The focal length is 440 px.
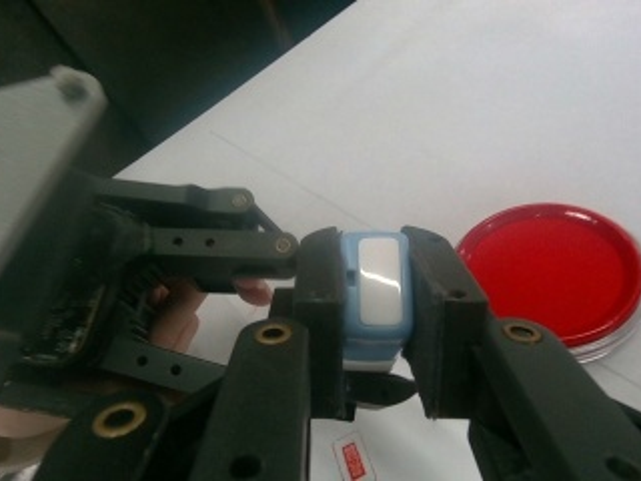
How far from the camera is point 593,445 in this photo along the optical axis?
4.8 cm

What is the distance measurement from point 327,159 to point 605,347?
0.726 feet

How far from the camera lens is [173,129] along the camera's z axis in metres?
1.153

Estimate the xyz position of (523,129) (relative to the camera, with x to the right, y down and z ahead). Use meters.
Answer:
(0.127, -0.069, 0.267)

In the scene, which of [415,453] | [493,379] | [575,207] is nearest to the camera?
[493,379]

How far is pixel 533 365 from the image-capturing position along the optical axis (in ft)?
0.204

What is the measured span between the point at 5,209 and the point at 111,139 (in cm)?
114.0

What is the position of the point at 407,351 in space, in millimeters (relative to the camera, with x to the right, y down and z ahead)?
(18, 23, 91)

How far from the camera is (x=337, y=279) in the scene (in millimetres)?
82

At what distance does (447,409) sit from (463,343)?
0.013m

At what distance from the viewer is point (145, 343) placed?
0.126m

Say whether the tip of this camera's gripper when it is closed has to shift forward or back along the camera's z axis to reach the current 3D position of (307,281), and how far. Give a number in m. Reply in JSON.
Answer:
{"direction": "back", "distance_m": 0.031}

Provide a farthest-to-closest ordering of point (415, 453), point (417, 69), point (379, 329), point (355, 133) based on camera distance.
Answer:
point (417, 69)
point (355, 133)
point (415, 453)
point (379, 329)

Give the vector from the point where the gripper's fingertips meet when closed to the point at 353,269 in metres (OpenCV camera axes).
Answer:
(-0.005, 0.000, -0.021)

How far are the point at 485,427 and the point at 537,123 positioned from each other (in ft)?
0.806

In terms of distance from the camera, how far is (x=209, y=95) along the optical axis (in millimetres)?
1140

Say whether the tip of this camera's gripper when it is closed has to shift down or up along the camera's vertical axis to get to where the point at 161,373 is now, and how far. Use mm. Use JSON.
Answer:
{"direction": "down", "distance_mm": 31}

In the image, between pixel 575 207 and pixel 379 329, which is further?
pixel 575 207

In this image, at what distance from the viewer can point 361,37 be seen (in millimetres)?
450

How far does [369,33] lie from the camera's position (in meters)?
0.449

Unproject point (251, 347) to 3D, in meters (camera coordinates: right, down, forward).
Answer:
(-0.011, 0.017, 0.067)

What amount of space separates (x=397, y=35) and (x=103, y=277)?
1.271 ft

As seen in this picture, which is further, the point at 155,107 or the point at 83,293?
the point at 155,107

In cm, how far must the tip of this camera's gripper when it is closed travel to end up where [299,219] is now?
18.7

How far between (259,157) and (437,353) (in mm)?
319

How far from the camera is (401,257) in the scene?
9.2cm

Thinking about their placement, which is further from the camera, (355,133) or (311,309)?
(355,133)
